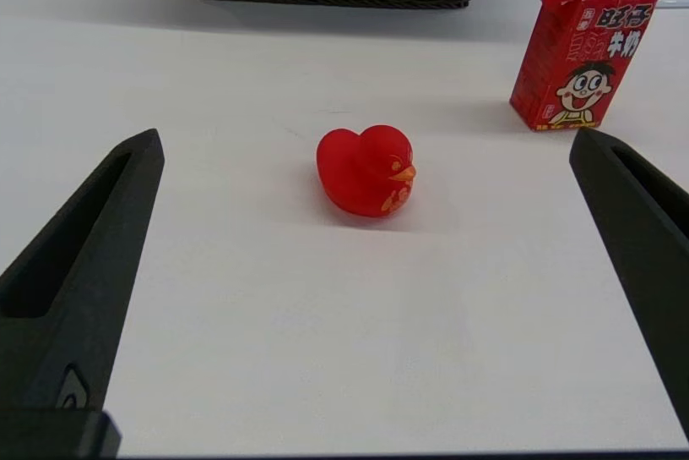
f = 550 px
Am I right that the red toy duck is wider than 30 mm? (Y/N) Y
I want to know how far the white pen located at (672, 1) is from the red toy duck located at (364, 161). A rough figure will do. 422 mm
